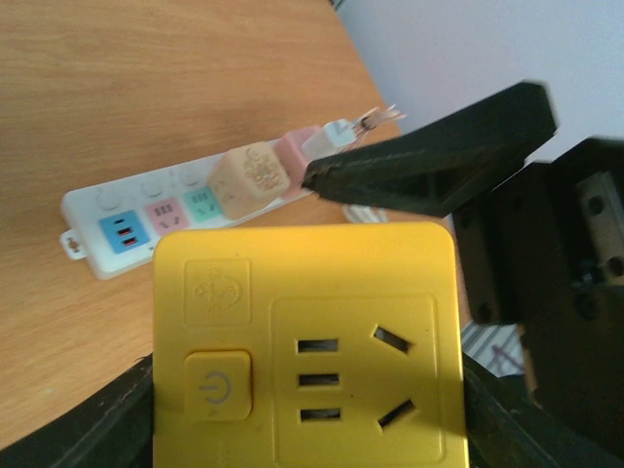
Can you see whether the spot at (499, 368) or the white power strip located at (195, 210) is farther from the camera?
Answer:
spot at (499, 368)
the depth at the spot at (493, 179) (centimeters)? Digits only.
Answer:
14.5
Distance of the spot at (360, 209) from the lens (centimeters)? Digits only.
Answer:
53.5
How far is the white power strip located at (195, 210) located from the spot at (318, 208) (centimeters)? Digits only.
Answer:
19.4
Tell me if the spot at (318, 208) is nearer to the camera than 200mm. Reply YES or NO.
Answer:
NO
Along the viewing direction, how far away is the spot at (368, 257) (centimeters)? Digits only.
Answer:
7.5
